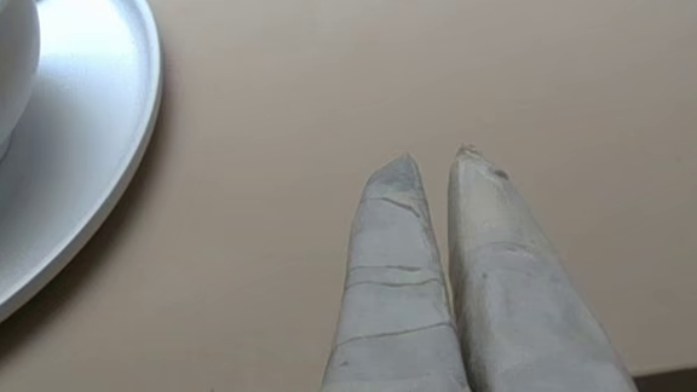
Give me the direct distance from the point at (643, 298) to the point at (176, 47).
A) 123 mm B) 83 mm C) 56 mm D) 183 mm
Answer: D) 183 mm
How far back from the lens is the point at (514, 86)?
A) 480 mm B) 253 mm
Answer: B) 253 mm
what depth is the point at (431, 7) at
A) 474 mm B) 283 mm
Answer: B) 283 mm
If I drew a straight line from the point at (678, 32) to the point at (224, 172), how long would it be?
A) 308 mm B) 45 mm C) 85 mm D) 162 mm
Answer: D) 162 mm
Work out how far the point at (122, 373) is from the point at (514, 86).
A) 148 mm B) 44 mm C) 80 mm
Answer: A) 148 mm
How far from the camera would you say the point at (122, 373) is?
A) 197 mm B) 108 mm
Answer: A) 197 mm
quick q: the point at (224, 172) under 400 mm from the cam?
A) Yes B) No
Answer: A) Yes
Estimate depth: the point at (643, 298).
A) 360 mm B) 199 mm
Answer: B) 199 mm
